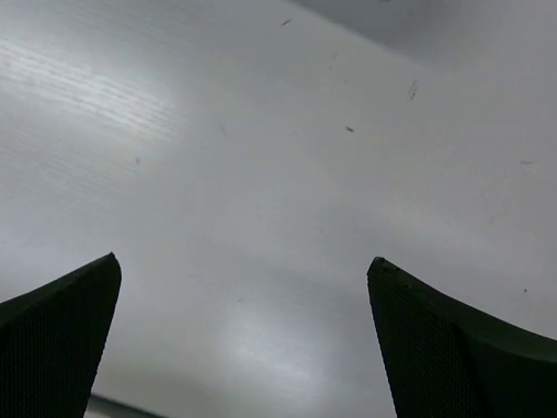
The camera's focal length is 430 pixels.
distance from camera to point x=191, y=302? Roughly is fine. Looks like 0.35m.
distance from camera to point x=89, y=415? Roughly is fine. Looks like 0.34m.
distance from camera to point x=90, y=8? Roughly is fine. Looks like 0.32m.
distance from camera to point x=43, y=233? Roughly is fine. Looks like 0.33m.
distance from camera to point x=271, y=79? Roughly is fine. Looks like 0.34m.
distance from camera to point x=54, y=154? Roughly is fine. Looks like 0.33m.
